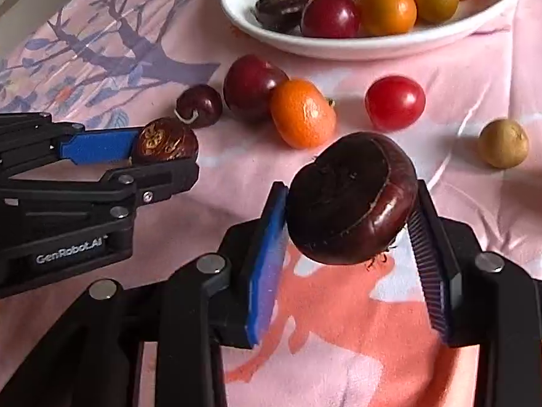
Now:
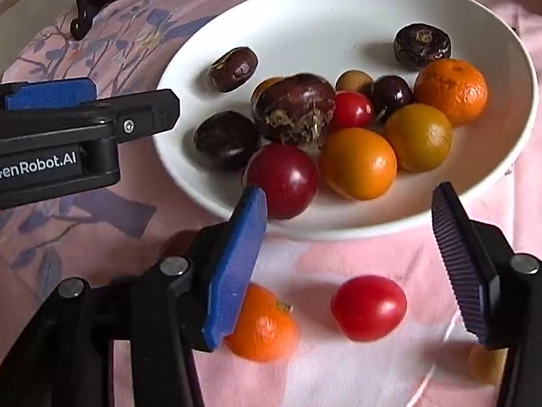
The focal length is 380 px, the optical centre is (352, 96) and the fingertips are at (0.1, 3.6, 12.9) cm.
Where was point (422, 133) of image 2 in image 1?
out of view
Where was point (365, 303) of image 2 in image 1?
[392, 94]
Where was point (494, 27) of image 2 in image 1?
out of view
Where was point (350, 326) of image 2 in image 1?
[380, 113]
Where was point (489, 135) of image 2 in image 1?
out of view
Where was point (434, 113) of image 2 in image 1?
out of view
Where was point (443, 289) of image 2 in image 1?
[457, 99]
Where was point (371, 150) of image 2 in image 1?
out of view
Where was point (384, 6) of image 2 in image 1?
out of view
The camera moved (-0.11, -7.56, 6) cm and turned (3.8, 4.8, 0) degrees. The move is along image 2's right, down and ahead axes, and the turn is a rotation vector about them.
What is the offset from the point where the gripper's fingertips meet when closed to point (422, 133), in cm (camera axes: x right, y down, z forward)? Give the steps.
In image 1: out of view, so can't triangulate
Estimated depth ≈ 19.0 cm
Right of the camera = (x − centre x) × depth / focal length = (422 − 352) × 19.0 / 380 = 3.5 cm
Down from the camera = (y − centre y) × depth / focal length = (133 − 96) × 19.0 / 380 = 1.9 cm
From the fingertips = (right, down, depth) − fingertips = (3.5, 1.9, 19.0) − (0.1, 3.6, 12.9) = (3.4, -1.7, 6.1) cm
Would closing now pinch that exact spot? no
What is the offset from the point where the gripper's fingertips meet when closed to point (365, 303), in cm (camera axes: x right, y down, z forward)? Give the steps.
In image 1: (392, 94)
Lens distortion: too large to triangulate
Estimated depth ≈ 13.8 cm
Right of the camera ≈ 0.5 cm
Down from the camera ≈ 8.4 cm
From the fingertips = (right, down, depth) − fingertips = (0.5, 8.4, 13.8) − (0.1, 3.6, 12.9) = (0.4, 4.8, 0.9) cm
Would closing now pinch that exact spot? no
